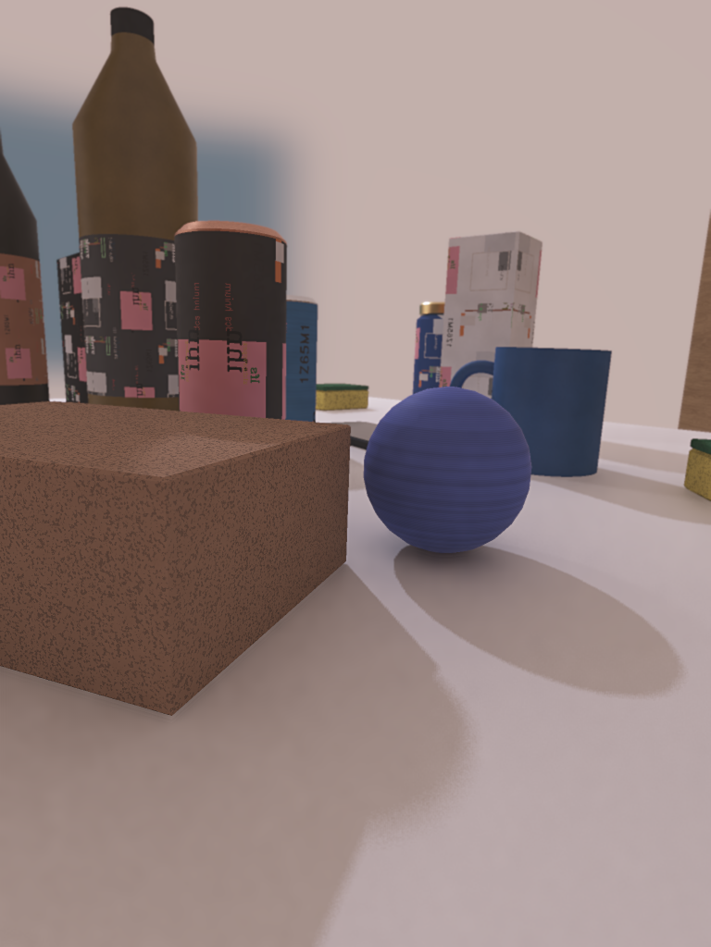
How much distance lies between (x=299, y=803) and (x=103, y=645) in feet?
0.184

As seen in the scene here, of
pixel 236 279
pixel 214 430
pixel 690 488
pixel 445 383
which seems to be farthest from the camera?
pixel 445 383

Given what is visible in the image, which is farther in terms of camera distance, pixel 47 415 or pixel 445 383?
pixel 445 383

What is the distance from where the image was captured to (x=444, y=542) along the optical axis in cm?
21.6

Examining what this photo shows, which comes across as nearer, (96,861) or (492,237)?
(96,861)

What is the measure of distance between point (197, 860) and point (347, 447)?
0.139 meters

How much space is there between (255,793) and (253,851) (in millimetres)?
13

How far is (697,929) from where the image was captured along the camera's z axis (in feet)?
0.270

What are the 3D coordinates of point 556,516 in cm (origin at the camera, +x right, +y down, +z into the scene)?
(10.4, 2.2, 29.7)

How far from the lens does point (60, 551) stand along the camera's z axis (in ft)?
0.418

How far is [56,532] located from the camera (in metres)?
0.127

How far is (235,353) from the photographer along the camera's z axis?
266 millimetres

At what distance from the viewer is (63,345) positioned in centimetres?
64.7

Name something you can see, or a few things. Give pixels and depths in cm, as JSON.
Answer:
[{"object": "mug", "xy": [551, 402], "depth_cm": 38.9}, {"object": "sponge", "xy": [341, 397], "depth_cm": 79.8}]

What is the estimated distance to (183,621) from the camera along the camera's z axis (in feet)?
0.410

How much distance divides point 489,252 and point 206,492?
559 mm

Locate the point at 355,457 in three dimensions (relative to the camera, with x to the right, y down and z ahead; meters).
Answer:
(0.000, -0.012, 0.445)

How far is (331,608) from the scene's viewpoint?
0.596ft
